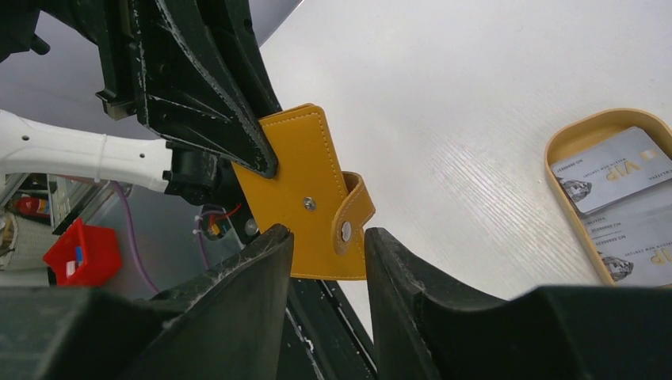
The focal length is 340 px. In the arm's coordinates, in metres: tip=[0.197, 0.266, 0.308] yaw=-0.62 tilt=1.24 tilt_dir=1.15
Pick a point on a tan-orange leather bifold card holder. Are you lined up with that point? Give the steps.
Tan-orange leather bifold card holder: pixel (314, 199)
Going straight down, the gripper lands at: (459, 274)
Error right in the picture ≈ -0.024 m
Error up in the picture ≈ 0.023 m
Picture right, in the arm's axes = (cos(yaw), sin(yaw)) = (cos(-0.62), sin(-0.62)) = (0.814, -0.581)
Picture up, in the arm's axes = (-sin(yaw), cos(yaw)) = (0.581, 0.814)
Move = error right · picture right + error up · picture up = -0.024 · (0.814, -0.581) + 0.023 · (0.581, 0.814) = (-0.006, 0.033) m
New position = tip + move = (0.197, 0.266) + (-0.006, 0.033) = (0.191, 0.299) m
Distance to move = √((-0.006)² + 0.033²) = 0.034 m
Lined up (within 0.02 m)? 0.034 ≥ 0.02, so no
